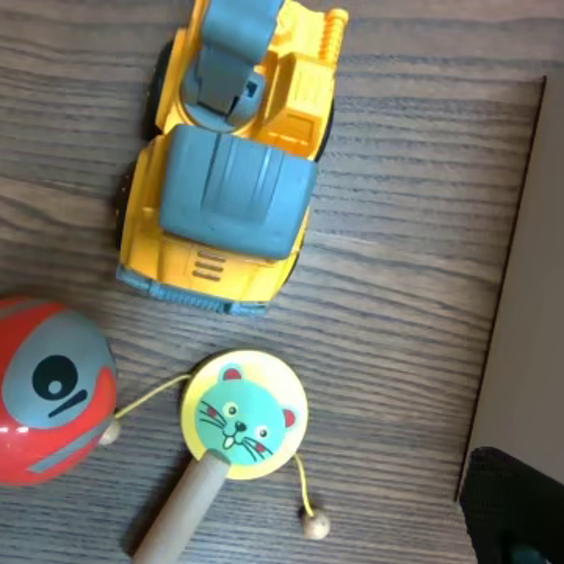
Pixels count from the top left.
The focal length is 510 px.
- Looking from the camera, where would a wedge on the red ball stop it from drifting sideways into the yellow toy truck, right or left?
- right
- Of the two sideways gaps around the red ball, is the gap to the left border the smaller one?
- yes
